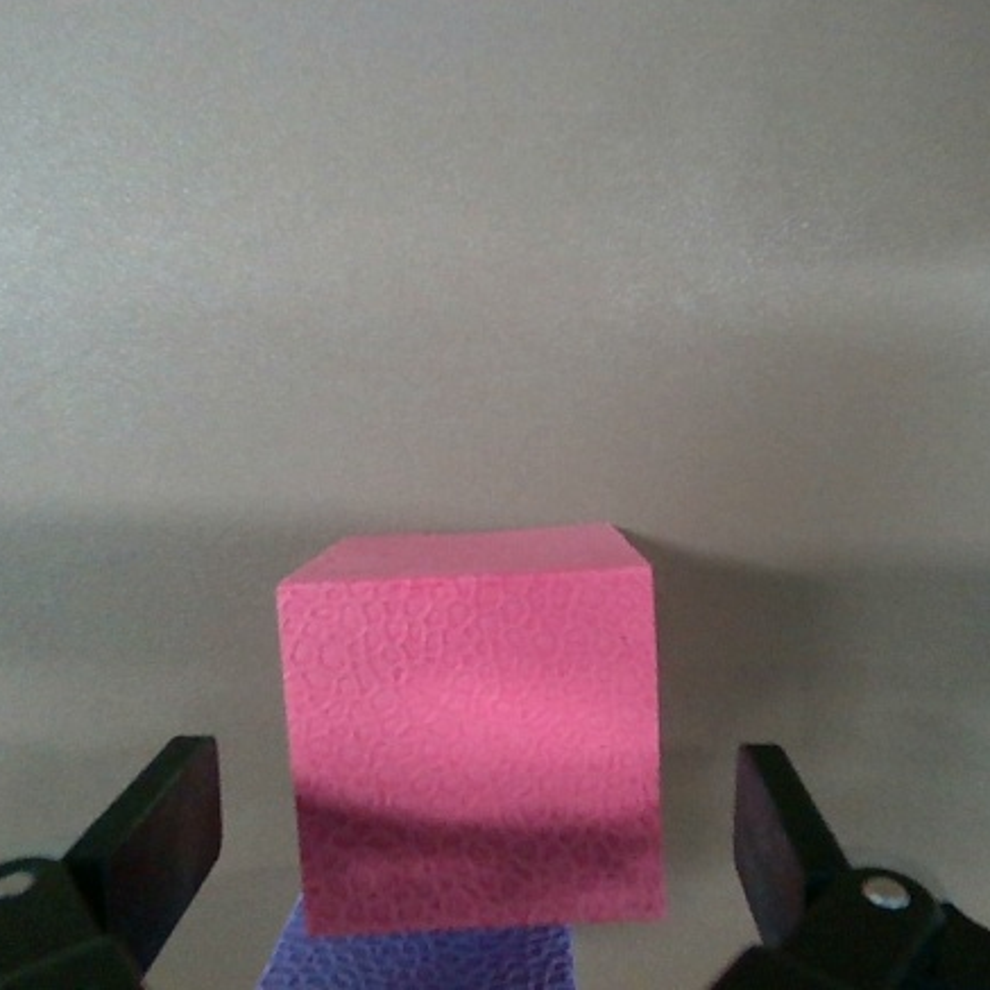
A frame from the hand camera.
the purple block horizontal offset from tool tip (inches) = 0.5 left
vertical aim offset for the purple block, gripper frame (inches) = 1.2 down
